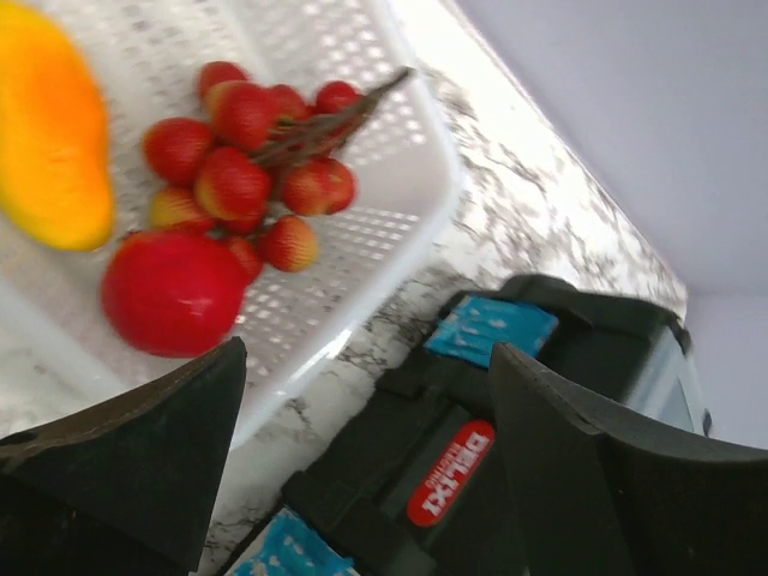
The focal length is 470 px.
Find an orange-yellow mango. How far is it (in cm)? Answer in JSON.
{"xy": [54, 145], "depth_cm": 22.1}
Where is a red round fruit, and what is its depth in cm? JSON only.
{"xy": [175, 293], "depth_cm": 24.4}
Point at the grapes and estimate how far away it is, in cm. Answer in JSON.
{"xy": [258, 156], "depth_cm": 27.6}
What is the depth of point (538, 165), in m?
0.57
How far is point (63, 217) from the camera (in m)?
0.23
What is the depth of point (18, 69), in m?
0.21
